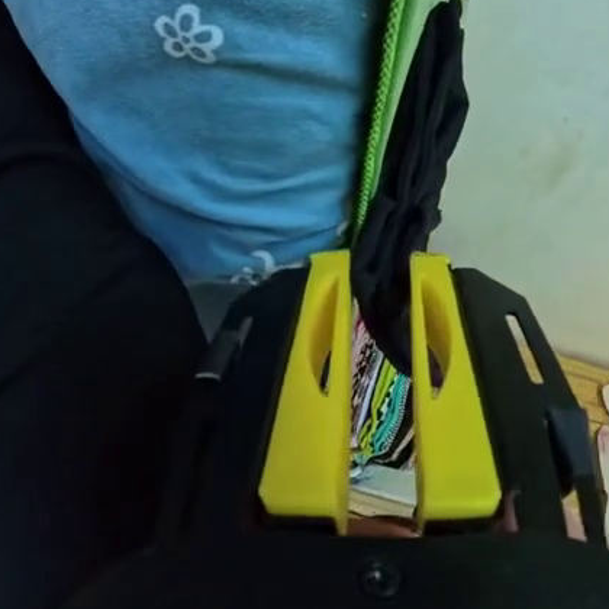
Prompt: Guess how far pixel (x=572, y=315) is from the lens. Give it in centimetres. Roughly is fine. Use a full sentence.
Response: Pixel (x=572, y=315) sits 206 centimetres from the camera.

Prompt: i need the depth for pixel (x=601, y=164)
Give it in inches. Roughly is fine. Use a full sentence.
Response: Measured from the camera, pixel (x=601, y=164) is 49 inches away.

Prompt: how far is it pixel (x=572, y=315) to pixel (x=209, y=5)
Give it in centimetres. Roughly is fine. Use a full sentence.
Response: Pixel (x=572, y=315) and pixel (x=209, y=5) are 252 centimetres apart.

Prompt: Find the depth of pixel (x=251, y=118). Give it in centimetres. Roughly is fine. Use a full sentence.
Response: Seen from the camera, pixel (x=251, y=118) lies at a depth of 17 centimetres.

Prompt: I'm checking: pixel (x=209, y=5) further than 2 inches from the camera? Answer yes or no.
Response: yes

